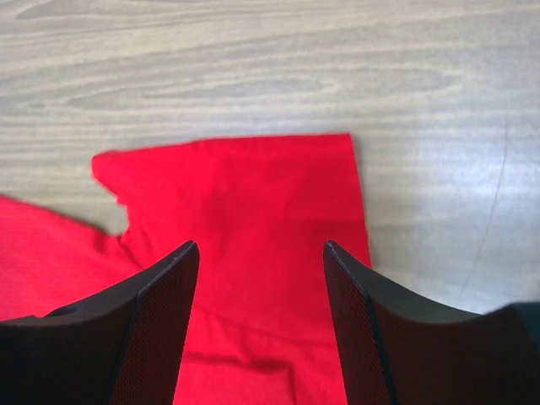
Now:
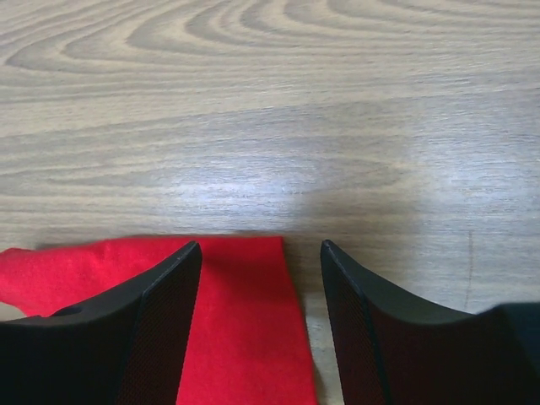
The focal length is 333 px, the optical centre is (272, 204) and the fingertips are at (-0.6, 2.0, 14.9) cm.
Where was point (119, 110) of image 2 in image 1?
[211, 33]
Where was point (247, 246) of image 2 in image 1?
[317, 145]
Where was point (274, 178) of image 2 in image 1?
[344, 86]
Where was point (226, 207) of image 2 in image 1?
[302, 111]
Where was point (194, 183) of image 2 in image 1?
[274, 93]
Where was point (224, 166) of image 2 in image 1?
[301, 78]
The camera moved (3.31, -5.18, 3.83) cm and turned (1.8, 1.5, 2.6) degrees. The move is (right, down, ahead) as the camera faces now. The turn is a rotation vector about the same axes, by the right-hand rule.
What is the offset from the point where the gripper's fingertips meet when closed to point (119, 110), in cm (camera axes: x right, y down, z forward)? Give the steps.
In image 1: (211, 33)
Lens distortion: small
Without the rotation = (211, 33) rotated by (-1.8, -1.5, -2.6) degrees = (196, 48)
Disparity in x = 196 − 119 = 77 px
Pixels from centre = 196 − 272 = -76 px
Depth = (focal length × move right − pixels from centre × move ahead) ÷ disparity = (333 × 3.31 − (-76) × 3.83) ÷ 77 = (1102.23 − (-291.08)) ÷ 77 = 1393.31 ÷ 77 = 18.1 cm
Right of the camera = (x − centre x) × depth ÷ focal length = (119 − 272) × 18.1 ÷ 333 = -8.3 cm
Down from the camera = (y − centre y) × depth ÷ focal length = (110 − 204) × 18.1 ÷ 333 = -5.1 cm
Offset = (right, down, depth) − fingertips = (-8.3, -5.1, 18.1) − (-0.6, 2.0, 14.9) = (-7.7, -7.1, 3.2) cm
Between the fingers? no
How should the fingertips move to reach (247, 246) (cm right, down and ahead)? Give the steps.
In image 1: (317, 145)
Lens distortion: small
Without the rotation = (317, 145) rotated by (-1.8, -1.5, -2.6) degrees = (305, 154)
Disparity in y = 154 − 246 = -92 px
Pixels from centre = 154 − 204 = -50 px
Depth = (focal length × move down − pixels from centre × move ahead) ÷ disparity = (333 × (-5.18) − (-50) × 3.83) ÷ (-92) = (-1724.94 − (-191.5)) ÷ (-92) = -1533.44 ÷ (-92) = 16.7 cm
Right of the camera = (x − centre x) × depth ÷ focal length = (247 − 272) × 16.7 ÷ 333 = -1.3 cm
Down from the camera = (y − centre y) × depth ÷ focal length = (246 − 204) × 16.7 ÷ 333 = 2.1 cm
Offset = (right, down, depth) − fingertips = (-1.3, 2.1, 16.7) − (-0.6, 2.0, 14.9) = (-0.7, 0.1, 1.8) cm
Between the fingers? maybe
